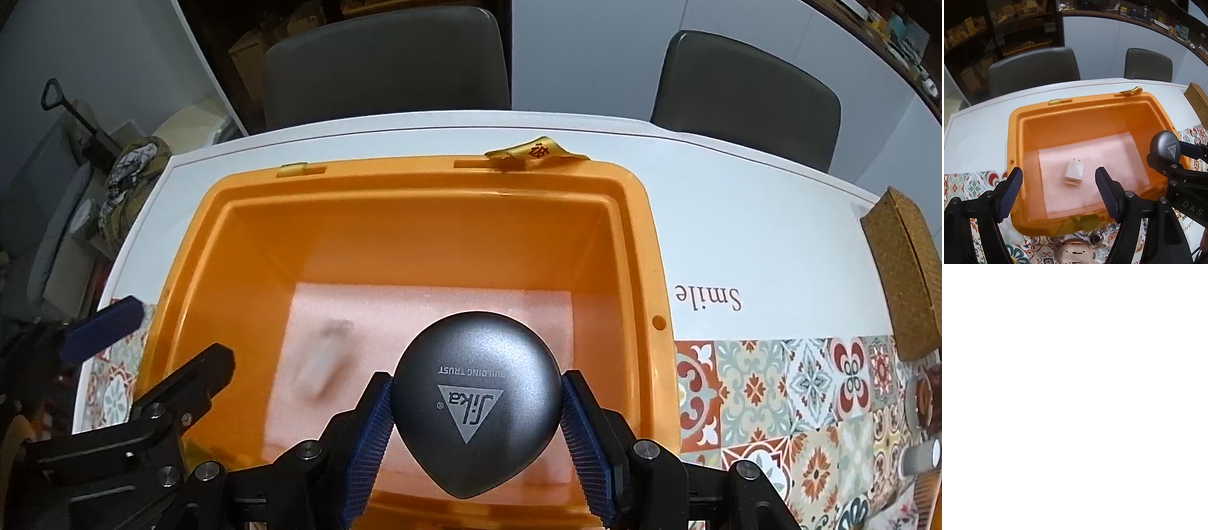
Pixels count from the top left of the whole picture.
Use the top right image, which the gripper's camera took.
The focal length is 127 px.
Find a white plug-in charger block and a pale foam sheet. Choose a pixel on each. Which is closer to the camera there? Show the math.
White plug-in charger block: pixel (1073, 173), depth ≈ 25.1 cm
Pale foam sheet: pixel (1112, 153), depth ≈ 29.3 cm
Compare the depths: 25.1 < 29.3
Closer to the camera: white plug-in charger block
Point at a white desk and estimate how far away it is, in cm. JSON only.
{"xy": [978, 128], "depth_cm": 38.1}
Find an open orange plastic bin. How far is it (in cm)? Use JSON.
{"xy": [1017, 128], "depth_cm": 19.2}
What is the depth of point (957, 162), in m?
0.318
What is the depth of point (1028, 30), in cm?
79.1
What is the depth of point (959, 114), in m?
0.433
